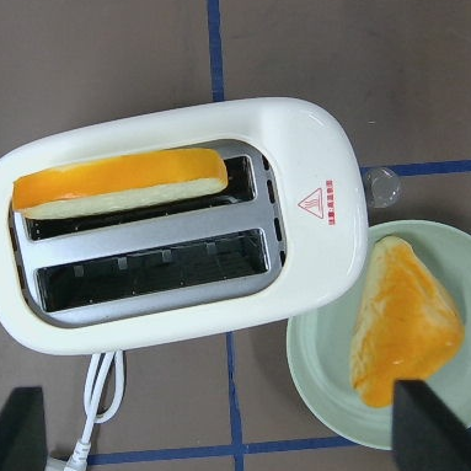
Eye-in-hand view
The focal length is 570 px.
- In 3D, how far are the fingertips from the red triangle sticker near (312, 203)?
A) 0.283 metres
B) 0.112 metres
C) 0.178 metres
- C
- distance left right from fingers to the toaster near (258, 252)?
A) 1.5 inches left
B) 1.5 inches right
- B
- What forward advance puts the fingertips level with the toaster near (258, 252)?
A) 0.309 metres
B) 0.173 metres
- B
